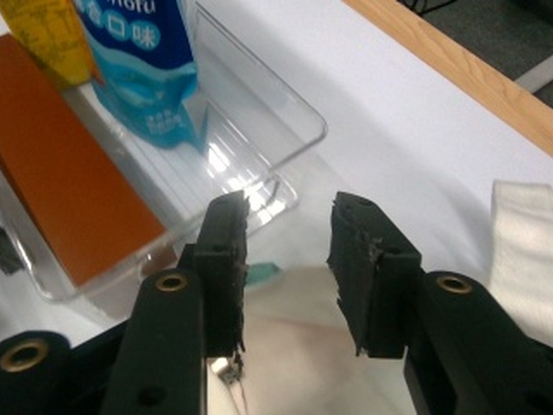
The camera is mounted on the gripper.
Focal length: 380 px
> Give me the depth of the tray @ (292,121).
0.301 metres
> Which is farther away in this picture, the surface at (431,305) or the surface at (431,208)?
the surface at (431,208)
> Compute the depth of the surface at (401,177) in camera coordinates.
0.287 metres
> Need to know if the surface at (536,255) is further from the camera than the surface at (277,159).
no
